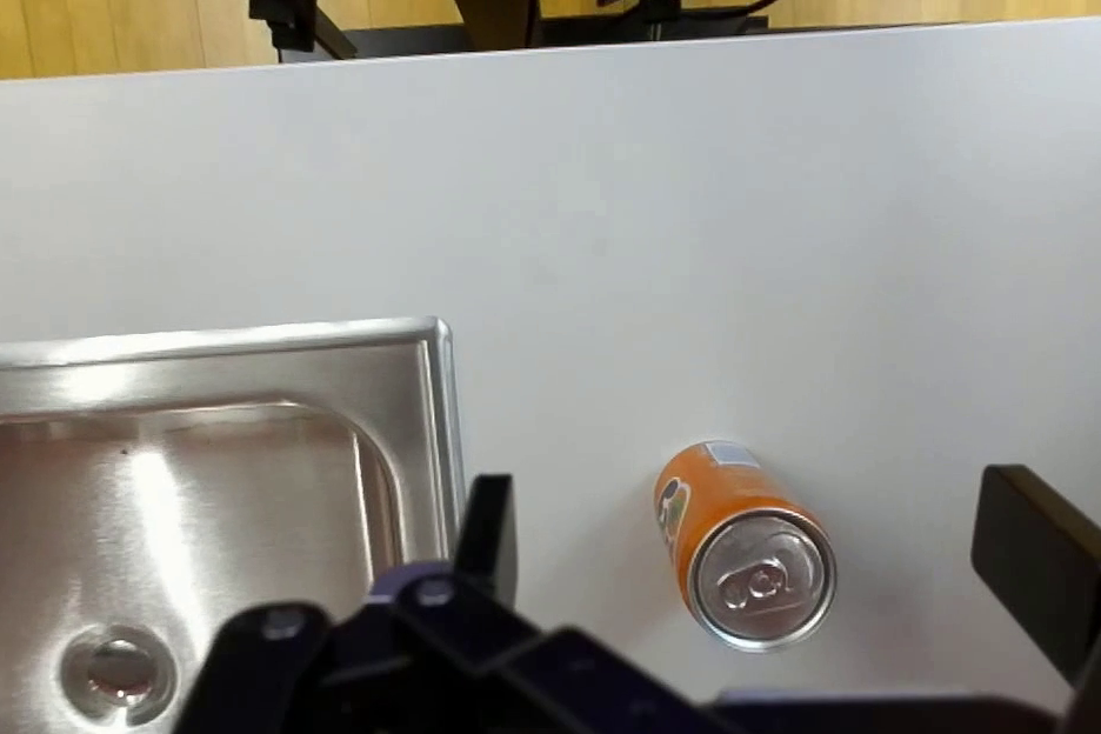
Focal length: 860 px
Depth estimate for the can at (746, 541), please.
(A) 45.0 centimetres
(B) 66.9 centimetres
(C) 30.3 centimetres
C
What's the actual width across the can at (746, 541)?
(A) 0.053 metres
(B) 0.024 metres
A
